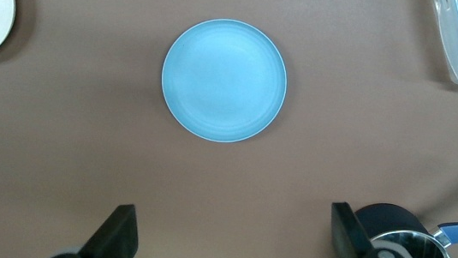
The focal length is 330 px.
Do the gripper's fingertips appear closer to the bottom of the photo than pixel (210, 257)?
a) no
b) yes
a)
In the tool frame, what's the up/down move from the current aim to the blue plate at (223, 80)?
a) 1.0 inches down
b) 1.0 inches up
b)
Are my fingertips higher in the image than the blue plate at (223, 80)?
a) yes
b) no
b)
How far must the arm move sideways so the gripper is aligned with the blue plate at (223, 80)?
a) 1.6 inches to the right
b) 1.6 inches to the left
b)
